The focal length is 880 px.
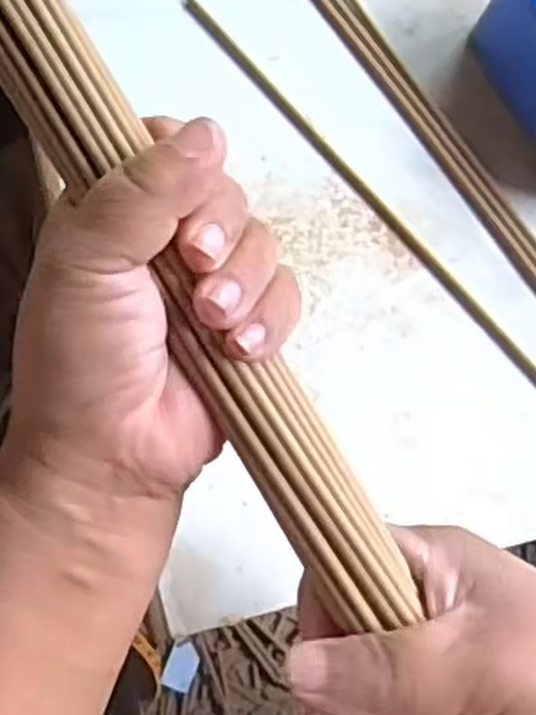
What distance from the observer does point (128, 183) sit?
0.23 meters

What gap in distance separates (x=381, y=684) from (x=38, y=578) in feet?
0.32

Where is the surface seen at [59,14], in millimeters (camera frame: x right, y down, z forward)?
(-58, -96, 241)

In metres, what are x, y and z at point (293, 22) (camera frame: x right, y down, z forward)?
(0.011, -0.157, 0.412)

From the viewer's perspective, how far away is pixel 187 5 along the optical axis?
409mm

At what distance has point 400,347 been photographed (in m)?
0.38

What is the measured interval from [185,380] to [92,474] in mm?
37

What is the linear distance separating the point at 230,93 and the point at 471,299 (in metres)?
0.14

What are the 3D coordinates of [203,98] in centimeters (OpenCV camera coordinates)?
(-3.0, -11.8, 39.8)

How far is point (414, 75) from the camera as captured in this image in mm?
409

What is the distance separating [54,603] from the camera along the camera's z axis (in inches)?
9.69

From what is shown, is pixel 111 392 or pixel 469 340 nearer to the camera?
pixel 111 392

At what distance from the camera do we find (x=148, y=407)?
0.797ft

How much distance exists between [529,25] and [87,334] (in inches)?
9.91

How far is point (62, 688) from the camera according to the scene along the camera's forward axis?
0.25m

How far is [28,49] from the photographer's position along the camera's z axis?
24.1cm

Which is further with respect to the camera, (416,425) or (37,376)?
(416,425)

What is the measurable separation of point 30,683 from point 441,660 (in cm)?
11.3

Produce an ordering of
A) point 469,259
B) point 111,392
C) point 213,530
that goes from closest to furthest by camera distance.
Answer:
point 111,392
point 213,530
point 469,259

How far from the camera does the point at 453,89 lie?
0.41 m

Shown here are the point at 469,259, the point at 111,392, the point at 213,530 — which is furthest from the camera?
the point at 469,259

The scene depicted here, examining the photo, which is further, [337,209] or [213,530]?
[337,209]

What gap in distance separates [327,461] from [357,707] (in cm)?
6.5
